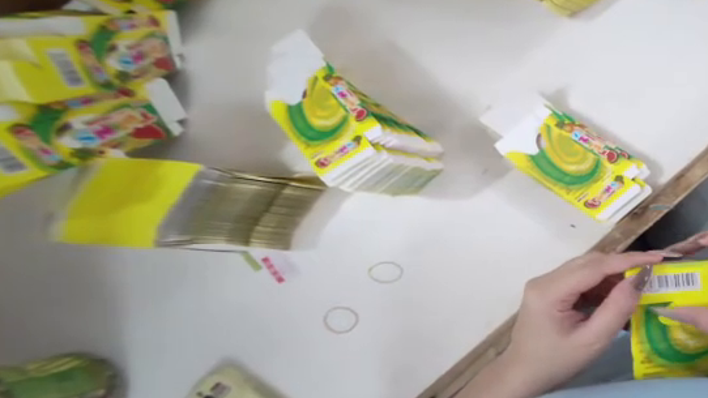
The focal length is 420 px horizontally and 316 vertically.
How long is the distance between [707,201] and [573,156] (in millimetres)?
143

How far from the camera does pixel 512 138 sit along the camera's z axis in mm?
363

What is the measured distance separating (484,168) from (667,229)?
0.19m

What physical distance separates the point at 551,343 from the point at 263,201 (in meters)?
0.33

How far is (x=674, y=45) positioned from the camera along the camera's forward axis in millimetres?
297

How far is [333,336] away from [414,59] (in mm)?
378

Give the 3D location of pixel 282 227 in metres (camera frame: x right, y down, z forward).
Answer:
(-0.060, 0.037, 0.490)

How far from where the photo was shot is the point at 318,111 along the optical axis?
1.340 ft

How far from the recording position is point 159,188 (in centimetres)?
48.9

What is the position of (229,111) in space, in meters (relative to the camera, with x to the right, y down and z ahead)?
(-0.112, -0.121, 0.556)

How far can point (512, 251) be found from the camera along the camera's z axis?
0.38 meters

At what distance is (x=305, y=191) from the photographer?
1.552ft

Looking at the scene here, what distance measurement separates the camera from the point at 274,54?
0.45 m

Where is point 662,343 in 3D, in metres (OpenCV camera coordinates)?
(0.162, 0.115, 0.196)

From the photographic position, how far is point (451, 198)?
1.369 feet

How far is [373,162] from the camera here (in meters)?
0.37
